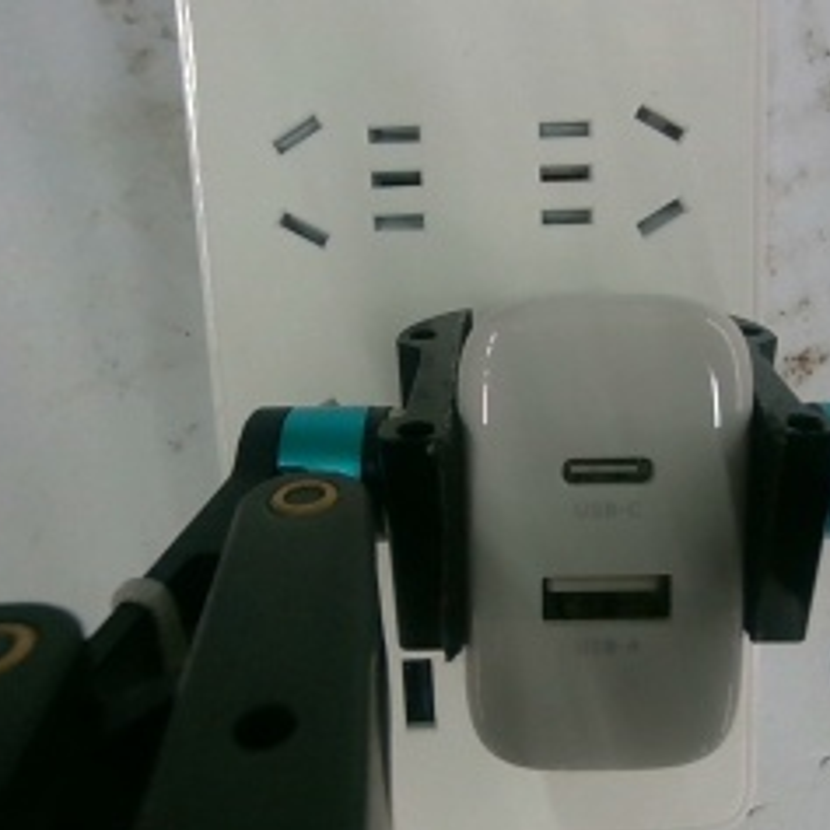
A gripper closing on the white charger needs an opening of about 3.1 centimetres.
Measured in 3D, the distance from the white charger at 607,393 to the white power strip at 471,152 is 4.8 centimetres.
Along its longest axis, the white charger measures 5.7 centimetres.
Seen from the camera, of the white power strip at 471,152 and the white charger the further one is the white power strip.
